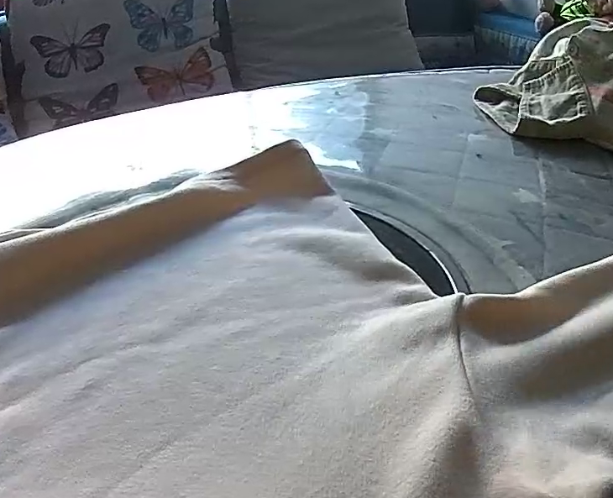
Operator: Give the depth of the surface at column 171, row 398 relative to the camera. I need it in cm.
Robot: about 22.2 centimeters
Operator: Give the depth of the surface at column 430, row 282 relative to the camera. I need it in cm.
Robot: about 29.1 centimeters
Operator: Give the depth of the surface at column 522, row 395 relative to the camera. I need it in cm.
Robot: about 20.4 centimeters
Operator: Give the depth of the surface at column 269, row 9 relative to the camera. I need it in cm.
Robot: about 179.3 centimeters
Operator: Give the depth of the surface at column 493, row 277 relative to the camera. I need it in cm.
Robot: about 29.4 centimeters
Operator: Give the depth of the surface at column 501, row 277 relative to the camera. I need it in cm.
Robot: about 29.3 centimeters
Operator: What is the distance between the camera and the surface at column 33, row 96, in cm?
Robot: about 155.9 centimeters
